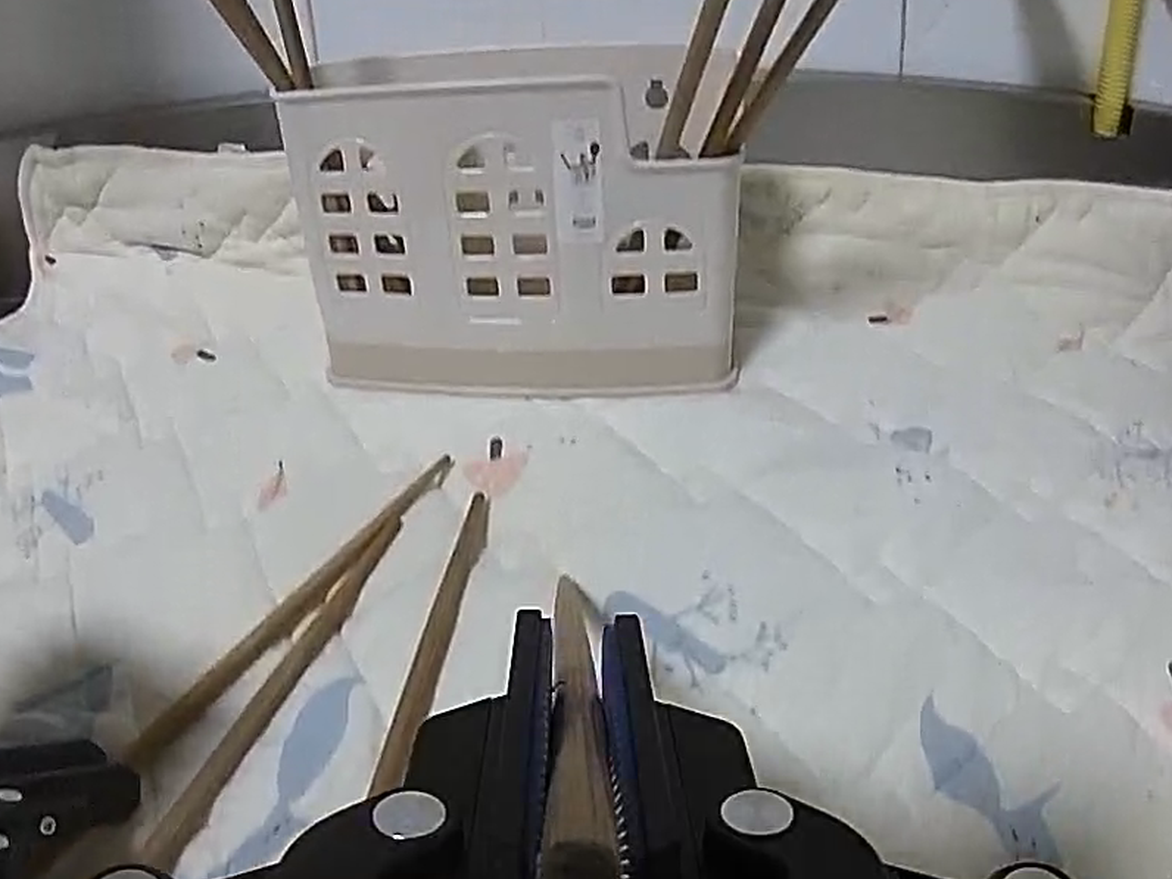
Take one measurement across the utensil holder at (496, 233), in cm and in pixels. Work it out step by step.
Physical span ≈ 18.7 cm
Edges: (302, 228), (737, 216)
Span in pixels = √((737 − 302)² + (228 − 216)²) = 435 px
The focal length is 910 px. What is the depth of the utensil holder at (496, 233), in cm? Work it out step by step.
Distance from the camera = focal length × physical span ÷ span in pixels = 910 × 18.7 ÷ 435 = 39.1 cm
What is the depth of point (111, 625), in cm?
29.5
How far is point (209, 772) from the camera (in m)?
0.239
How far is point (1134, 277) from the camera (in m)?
0.426
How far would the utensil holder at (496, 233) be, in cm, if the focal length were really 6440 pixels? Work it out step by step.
Distance from the camera = focal length × physical span ÷ span in pixels = 6440 × 18.7 ÷ 435 = 276.8 cm
